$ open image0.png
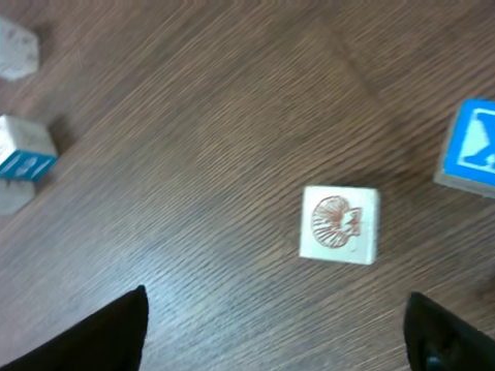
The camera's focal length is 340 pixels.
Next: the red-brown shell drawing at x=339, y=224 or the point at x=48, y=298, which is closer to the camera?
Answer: the red-brown shell drawing at x=339, y=224
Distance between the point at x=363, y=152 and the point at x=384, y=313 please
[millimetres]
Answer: 76 millimeters
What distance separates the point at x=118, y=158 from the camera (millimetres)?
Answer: 226 millimeters
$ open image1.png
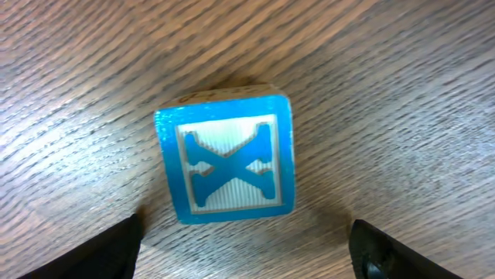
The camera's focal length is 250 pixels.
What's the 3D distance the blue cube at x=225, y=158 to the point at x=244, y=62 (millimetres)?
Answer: 37 millimeters
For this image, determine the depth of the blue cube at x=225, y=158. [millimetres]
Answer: 56 millimeters
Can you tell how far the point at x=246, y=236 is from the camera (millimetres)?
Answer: 98 millimeters
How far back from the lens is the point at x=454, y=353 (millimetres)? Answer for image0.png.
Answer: 65 millimeters
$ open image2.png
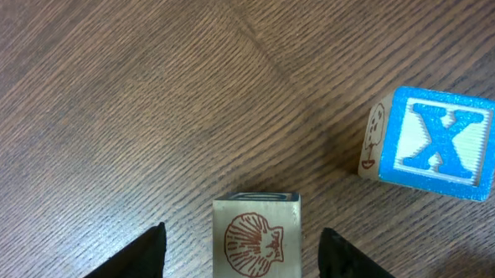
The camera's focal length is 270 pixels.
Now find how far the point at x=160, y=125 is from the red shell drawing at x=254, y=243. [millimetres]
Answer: 75 millimeters
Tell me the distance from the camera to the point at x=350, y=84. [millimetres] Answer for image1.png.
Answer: 82 millimeters
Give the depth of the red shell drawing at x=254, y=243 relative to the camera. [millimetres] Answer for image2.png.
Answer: 88 millimeters
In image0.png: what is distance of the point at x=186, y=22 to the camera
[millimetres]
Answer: 215 millimeters
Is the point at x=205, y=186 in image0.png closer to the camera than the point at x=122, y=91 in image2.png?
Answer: no
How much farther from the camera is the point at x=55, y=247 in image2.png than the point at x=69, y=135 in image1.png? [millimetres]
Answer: 52 millimeters
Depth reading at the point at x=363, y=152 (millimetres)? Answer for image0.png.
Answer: 160 millimeters
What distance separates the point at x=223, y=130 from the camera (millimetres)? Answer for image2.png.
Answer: 126 millimeters
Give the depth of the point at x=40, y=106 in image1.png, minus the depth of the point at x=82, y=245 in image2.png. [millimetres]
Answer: -52 millimeters
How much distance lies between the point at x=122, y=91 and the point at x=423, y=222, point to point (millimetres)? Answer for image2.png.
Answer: 148 millimeters
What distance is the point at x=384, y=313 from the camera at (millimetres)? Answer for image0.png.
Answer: 148 millimeters
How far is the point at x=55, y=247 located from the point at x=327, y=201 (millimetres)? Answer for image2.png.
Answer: 141 millimeters
